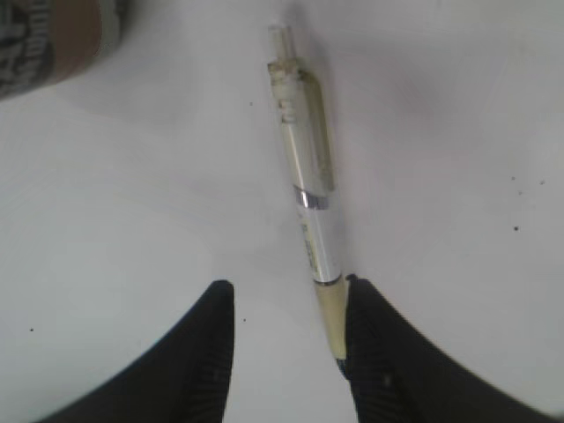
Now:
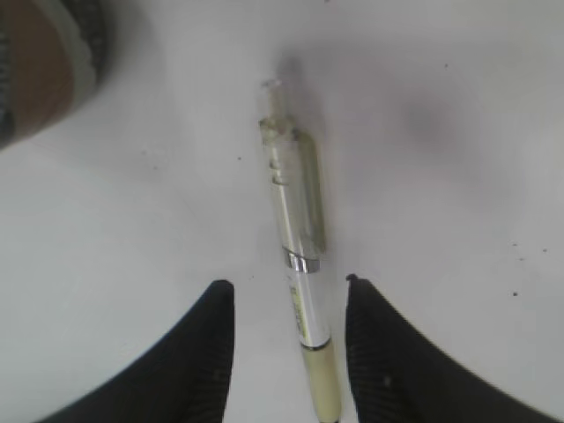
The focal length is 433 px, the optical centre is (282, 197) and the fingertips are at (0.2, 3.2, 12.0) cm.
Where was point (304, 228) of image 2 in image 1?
[313, 167]
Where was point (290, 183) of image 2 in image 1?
[298, 122]
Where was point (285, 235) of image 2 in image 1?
[295, 173]
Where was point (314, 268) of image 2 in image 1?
[324, 205]
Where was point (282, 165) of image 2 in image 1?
[290, 104]
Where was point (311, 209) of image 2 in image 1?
[318, 147]
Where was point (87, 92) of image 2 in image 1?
[111, 45]
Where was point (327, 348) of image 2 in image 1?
[339, 284]
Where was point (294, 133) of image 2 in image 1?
[300, 73]
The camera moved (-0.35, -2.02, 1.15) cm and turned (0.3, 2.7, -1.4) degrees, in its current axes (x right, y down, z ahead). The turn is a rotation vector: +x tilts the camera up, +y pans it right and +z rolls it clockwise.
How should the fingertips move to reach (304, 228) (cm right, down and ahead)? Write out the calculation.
In image 1: (313, 167)
Lens distortion: small
Corrected for the turn = (313, 167) rotated by (-0.3, -2.7, 1.4) degrees = (293, 170)
Shift in y = 170 - 228 = -58 px
Pixels from centre = 170 - 197 = -27 px
Depth = (focal length × move down - pixels from centre × move ahead) / shift = (433 × (-2.02) - (-27) × 1.15) / (-58) = (-874.66 - (-31.05)) / (-58) = -843.61 / (-58) = 14.5 cm
Right of the camera = (x - centre x) × depth / focal length = (304 - 282) × 14.5 / 433 = 0.7 cm
Down from the camera = (y - centre y) × depth / focal length = (228 - 197) × 14.5 / 433 = 1.0 cm
Offset = (right, down, depth) - fingertips = (0.7, 1.0, 14.5) - (0.2, 3.2, 12.0) = (0.5, -2.2, 2.5) cm
Between the fingers? no
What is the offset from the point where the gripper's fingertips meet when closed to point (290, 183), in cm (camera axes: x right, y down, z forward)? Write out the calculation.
In image 1: (298, 122)
Lens distortion: small
Corrected for the turn = (298, 122) rotated by (-0.3, -2.7, 1.4) degrees = (279, 125)
Shift in y = 125 - 183 = -58 px
Pixels from centre = 125 - 197 = -72 px
Depth = (focal length × move down - pixels from centre × move ahead) / shift = (433 × (-2.02) - (-72) × 1.15) / (-58) = (-874.66 - (-82.8)) / (-58) = -791.86 / (-58) = 13.7 cm
Right of the camera = (x - centre x) × depth / focal length = (290 - 282) × 13.7 / 433 = 0.3 cm
Down from the camera = (y - centre y) × depth / focal length = (183 - 197) × 13.7 / 433 = -0.4 cm
Offset = (right, down, depth) - fingertips = (0.3, -0.4, 13.7) - (0.2, 3.2, 12.0) = (0.1, -3.6, 1.7) cm
Between the fingers? no
